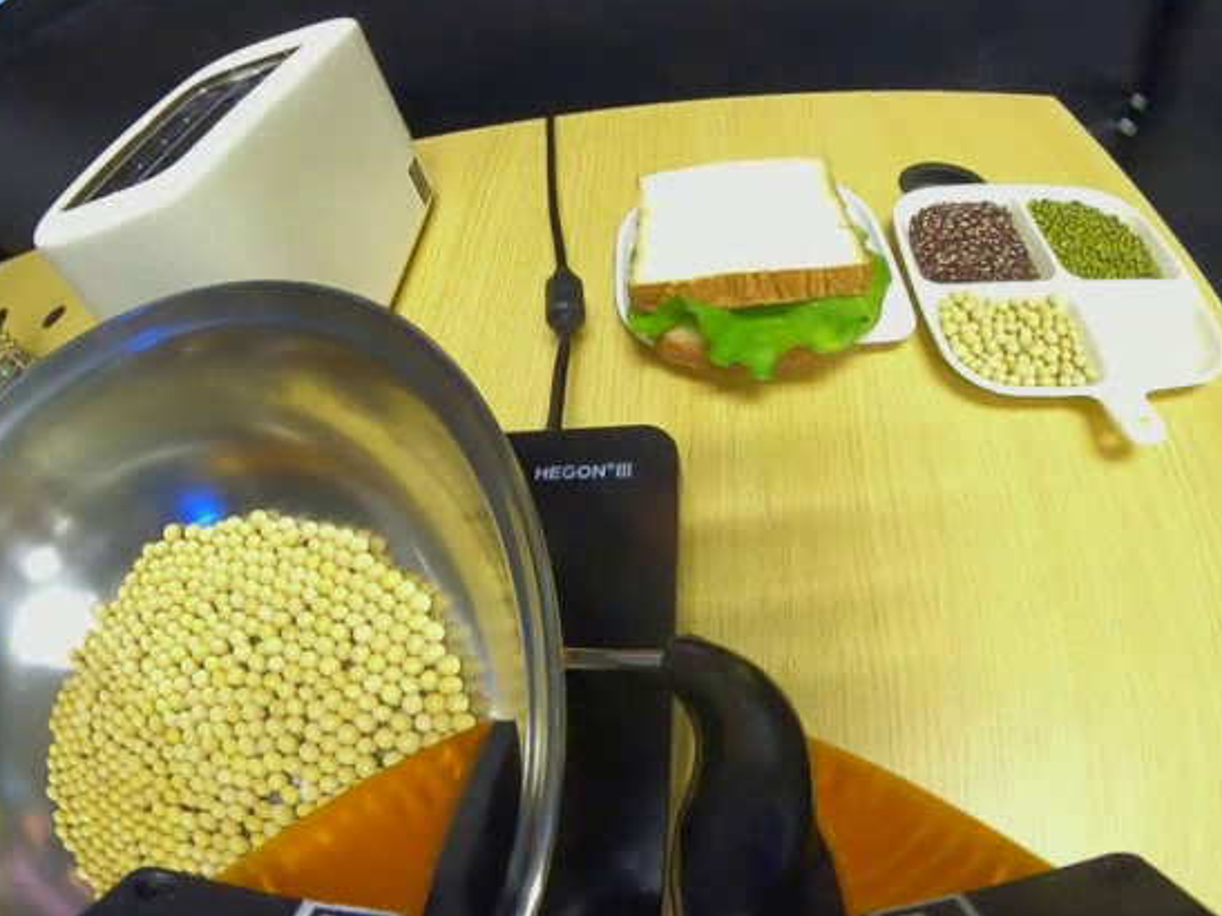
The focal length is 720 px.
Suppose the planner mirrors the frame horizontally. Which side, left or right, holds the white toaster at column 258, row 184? Right
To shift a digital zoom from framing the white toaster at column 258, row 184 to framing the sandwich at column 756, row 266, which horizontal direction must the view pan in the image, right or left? Right
